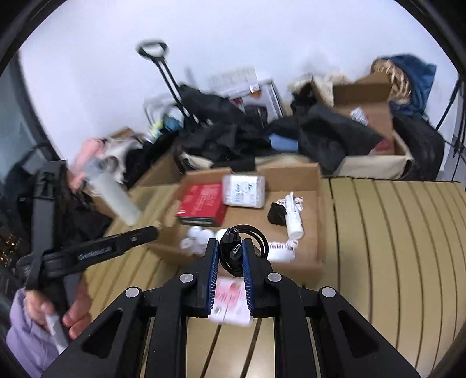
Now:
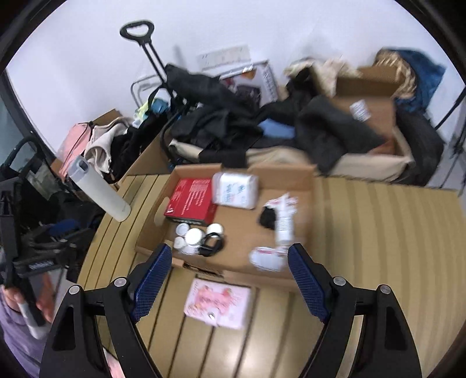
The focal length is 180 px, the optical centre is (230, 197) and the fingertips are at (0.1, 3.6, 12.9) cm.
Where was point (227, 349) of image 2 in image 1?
[233, 349]
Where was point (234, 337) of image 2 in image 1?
[243, 335]
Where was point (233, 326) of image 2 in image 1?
[239, 321]
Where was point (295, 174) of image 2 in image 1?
[301, 172]
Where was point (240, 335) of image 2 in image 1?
[249, 334]
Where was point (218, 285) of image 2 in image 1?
[227, 279]
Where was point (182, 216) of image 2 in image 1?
[193, 216]
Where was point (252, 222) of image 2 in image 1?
[261, 220]
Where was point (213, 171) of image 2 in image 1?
[223, 174]
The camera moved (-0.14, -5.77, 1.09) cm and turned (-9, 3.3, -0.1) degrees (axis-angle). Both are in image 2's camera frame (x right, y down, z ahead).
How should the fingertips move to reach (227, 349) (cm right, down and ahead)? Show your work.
In image 1: (233, 349)
Lens distortion: too large to triangulate
Estimated depth ≈ 21.5 cm
Right of the camera ≈ -0.5 cm
Down from the camera ≈ 25.0 cm
Offset = (right, down, depth) - fingertips = (-0.5, 25.0, 21.5) - (0.1, 3.6, 12.9) = (-0.6, 21.4, 8.6) cm
Between the fingers? no
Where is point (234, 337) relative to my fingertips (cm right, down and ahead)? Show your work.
In image 1: (243, 335)
Lens distortion: too large to triangulate
Estimated depth ≈ 22.6 cm
Right of the camera ≈ 0.7 cm
Down from the camera ≈ 22.8 cm
Offset = (right, down, depth) - fingertips = (0.7, 22.8, 22.6) - (0.1, 3.6, 12.9) = (0.6, 19.2, 9.7) cm
Between the fingers? no
